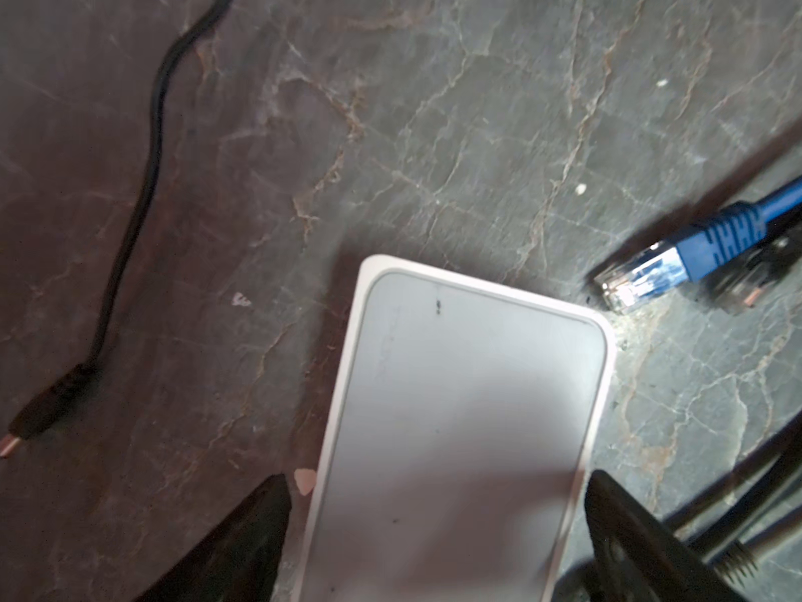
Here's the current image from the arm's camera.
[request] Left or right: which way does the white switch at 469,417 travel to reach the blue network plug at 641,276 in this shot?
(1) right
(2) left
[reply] (1)
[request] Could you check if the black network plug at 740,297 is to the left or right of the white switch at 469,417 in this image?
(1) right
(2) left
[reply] (1)
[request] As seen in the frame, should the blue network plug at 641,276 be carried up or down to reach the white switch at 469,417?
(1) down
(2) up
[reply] (1)
